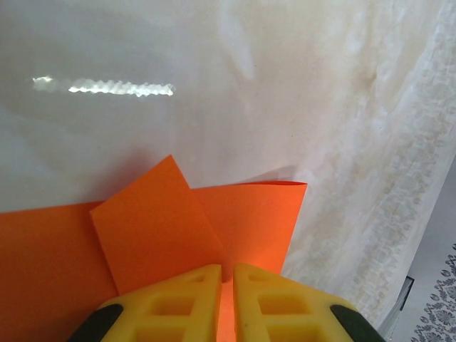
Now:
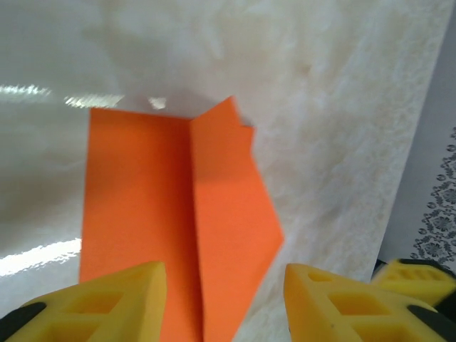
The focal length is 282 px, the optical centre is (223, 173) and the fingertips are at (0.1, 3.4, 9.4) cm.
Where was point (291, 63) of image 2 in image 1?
[354, 73]
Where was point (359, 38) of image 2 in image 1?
[433, 31]
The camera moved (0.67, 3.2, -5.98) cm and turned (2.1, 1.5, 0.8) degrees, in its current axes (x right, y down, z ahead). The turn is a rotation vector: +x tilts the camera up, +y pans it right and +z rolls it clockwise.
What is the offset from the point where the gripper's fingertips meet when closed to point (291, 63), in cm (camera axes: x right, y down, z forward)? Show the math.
Match in image 1: (354, 73)
Lens distortion: small
With the camera's turn undone = (354, 73) rotated by (-2.1, -1.5, -0.8) degrees = (342, 84)
Parallax in x = 342 - 291 = 51 px
Pixels from centre = 342 - 223 = 119 px
Depth = (focal length * move right - pixels from centre * move ahead) / parallax = (282 * 0.67 - 119 * (-5.98)) / 51 = (188.94 - (-711.62)) / 51 = 900.56 / 51 = 17.7 cm
Right of the camera = (x - centre x) * depth / focal length = (291 - 223) * 17.7 / 282 = 4.3 cm
Down from the camera = (y - centre y) * depth / focal length = (63 - 173) * 17.7 / 282 = -6.9 cm
Offset = (right, down, depth) - fingertips = (4.3, -6.9, 17.7) - (0.1, 3.4, 9.4) = (4.2, -10.3, 8.3) cm
Between the fingers? no
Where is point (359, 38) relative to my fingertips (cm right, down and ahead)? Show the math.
Match in image 1: (433, 31)
Lens distortion: small
With the camera's turn undone = (433, 31) rotated by (-2.1, -1.5, -0.8) degrees = (416, 43)
Parallax in x = 416 - 359 = 57 px
Pixels from centre = 416 - 223 = 193 px
Depth = (focal length * move right - pixels from centre * move ahead) / parallax = (282 * 0.67 - 193 * (-5.98)) / 57 = (188.94 - (-1154.14)) / 57 = 1343.08 / 57 = 23.6 cm
Right of the camera ~ 11.5 cm
Down from the camera ~ -11.5 cm
Offset = (right, down, depth) - fingertips = (11.5, -11.5, 23.6) - (0.1, 3.4, 9.4) = (11.4, -14.9, 14.2) cm
Between the fingers? no
